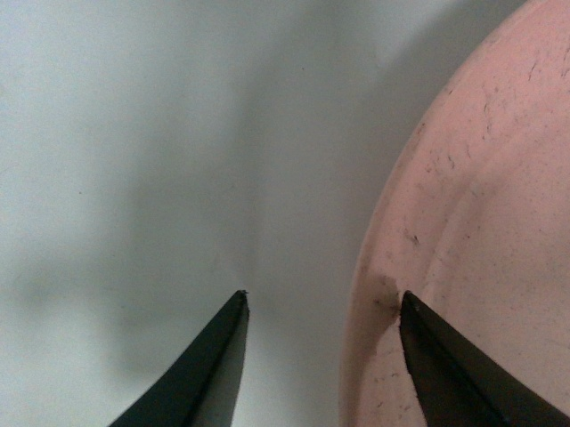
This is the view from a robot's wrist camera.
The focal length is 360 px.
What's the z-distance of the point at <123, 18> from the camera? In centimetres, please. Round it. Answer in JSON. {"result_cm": 11}
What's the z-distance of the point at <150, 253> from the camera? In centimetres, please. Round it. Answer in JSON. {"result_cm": 10}
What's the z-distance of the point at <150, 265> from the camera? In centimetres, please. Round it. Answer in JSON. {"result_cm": 10}
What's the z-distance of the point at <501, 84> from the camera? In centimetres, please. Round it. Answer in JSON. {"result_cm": 11}
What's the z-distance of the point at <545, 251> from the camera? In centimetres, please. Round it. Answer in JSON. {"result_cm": 11}
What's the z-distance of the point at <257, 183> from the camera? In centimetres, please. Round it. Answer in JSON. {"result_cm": 11}
